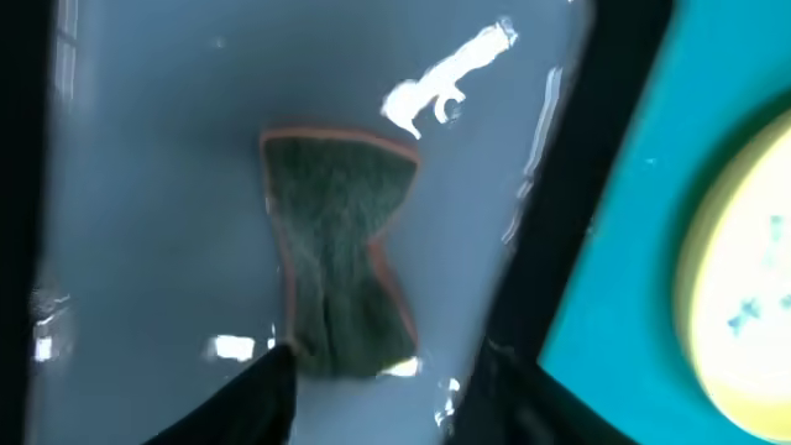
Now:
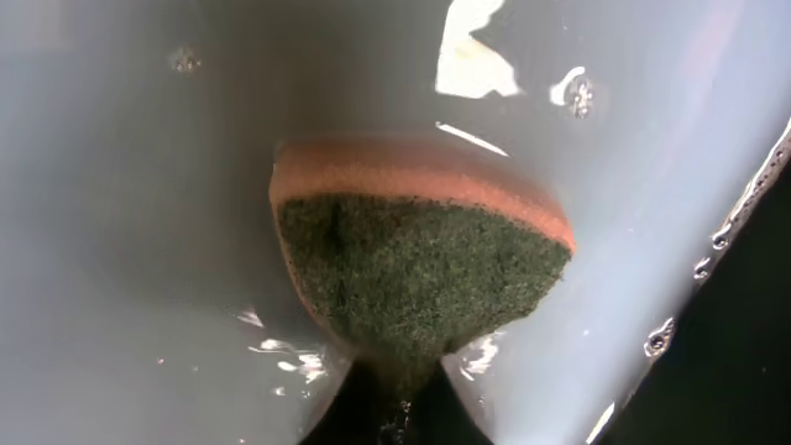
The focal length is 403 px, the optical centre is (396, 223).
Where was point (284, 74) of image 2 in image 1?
[289, 83]
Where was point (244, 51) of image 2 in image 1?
[268, 71]
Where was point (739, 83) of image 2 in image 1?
[524, 83]
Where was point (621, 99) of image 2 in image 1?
[463, 92]
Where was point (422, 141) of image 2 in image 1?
[361, 115]
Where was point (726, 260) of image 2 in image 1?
[540, 181]
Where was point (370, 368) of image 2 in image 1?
on the gripper
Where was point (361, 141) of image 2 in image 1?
[330, 116]
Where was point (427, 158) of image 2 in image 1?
[364, 123]
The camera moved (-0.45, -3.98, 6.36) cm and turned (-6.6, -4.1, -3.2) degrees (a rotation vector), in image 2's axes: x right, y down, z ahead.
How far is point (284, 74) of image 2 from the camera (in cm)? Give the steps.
In image 1: (289, 83)
Lens distortion: small
With the camera's turn undone = (289, 83) rotated by (6.6, 4.1, 3.2) degrees = (324, 26)
Parallax in y = 26 - 74 = -48 px
Pixels from centre = 26 - 223 = -197 px
Depth = (focal length × move down - pixels from centre × move ahead) / parallax = (403 × (-3.98) - (-197) × 6.36) / (-48) = (-1603.94 - (-1252.92)) / (-48) = -351.02 / (-48) = 7.3 cm
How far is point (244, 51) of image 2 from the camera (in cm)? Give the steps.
In image 1: (268, 71)
Lens distortion: small
With the camera's turn undone = (268, 71) rotated by (6.6, 4.1, 3.2) degrees = (303, 12)
Parallax in x = 303 - 244 = 59 px
Pixels from centre = 303 - 396 = -93 px
Depth = (focal length × move right - pixels from centre × move ahead) / parallax = (403 × (-0.45) - (-93) × 6.36) / 59 = (-181.35 - (-591.48)) / 59 = 410.13 / 59 = 7.0 cm
